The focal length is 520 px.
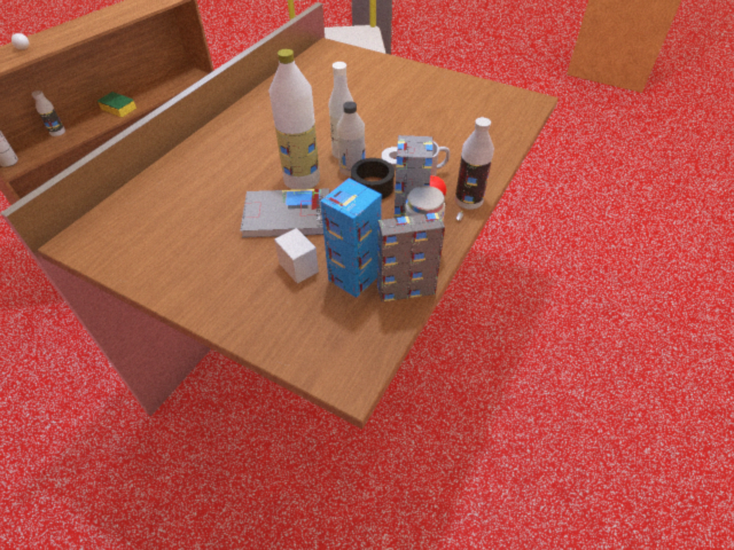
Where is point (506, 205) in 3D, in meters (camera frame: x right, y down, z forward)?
(0.627, -0.312, 2.332)

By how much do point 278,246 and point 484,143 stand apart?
467 millimetres

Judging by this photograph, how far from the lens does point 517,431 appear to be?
163.6 cm

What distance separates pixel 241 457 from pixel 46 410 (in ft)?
2.24

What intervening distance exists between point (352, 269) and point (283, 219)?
258mm

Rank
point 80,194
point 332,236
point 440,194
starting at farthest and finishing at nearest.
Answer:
1. point 80,194
2. point 440,194
3. point 332,236

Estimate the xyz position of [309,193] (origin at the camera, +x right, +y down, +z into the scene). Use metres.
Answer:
(-0.132, -0.187, 1.185)

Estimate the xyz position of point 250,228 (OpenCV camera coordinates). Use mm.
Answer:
(-249, -99, 1110)

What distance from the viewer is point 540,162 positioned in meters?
2.54

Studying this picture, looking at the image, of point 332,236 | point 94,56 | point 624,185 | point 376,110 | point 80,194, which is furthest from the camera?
point 624,185

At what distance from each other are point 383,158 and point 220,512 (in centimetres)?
109.2

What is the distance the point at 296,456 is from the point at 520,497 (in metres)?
0.67

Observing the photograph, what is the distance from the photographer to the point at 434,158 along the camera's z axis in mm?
1169

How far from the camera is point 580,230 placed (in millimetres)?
2222

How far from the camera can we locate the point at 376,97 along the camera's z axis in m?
1.49

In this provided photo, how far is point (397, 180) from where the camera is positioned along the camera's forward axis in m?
1.02

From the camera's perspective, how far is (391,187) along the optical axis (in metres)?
1.20

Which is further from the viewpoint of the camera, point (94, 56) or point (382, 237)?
point (94, 56)

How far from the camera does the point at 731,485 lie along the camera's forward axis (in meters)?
1.52

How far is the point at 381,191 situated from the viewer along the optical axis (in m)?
1.18

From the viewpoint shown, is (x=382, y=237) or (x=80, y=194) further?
(x=80, y=194)

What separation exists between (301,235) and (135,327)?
71.8 cm

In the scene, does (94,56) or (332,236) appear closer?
(332,236)
